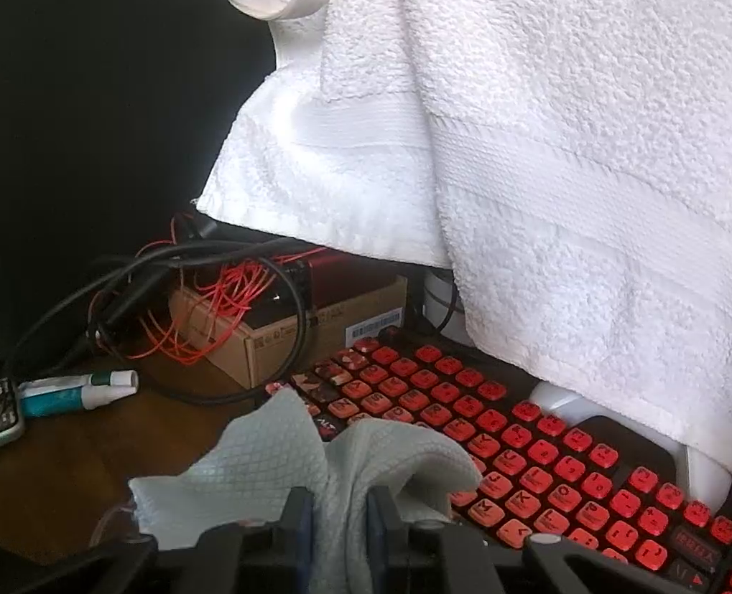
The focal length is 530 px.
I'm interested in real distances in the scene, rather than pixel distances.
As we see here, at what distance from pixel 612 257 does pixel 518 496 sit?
0.134 metres

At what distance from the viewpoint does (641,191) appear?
24.3cm

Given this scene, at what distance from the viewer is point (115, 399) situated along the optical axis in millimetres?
344

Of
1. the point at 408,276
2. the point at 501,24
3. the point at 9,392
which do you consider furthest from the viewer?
the point at 408,276

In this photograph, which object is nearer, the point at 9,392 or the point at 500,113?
the point at 500,113

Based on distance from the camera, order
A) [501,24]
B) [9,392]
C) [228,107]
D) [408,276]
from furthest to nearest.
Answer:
[408,276], [228,107], [9,392], [501,24]

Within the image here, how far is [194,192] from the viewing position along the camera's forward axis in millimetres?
407

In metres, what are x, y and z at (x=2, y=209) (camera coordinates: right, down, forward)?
(-0.260, -0.073, 0.320)

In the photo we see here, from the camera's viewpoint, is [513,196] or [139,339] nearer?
[513,196]

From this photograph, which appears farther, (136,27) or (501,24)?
(136,27)

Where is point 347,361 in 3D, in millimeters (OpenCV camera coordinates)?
(-12, 43, 355)

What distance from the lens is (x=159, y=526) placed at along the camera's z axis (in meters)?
0.134

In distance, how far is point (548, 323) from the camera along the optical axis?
28.7cm

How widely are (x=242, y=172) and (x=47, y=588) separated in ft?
1.088

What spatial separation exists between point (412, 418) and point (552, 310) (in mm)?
102

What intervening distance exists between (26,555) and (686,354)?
38.4 cm

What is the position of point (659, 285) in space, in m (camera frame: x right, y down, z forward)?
(0.155, -0.011, 0.253)

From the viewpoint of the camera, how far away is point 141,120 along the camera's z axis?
0.363m

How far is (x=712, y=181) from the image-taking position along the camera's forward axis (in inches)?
8.83

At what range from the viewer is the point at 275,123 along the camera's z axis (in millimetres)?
370

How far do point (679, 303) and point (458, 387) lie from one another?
14.7 cm

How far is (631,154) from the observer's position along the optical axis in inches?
9.46

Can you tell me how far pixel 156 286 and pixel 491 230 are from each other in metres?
0.255
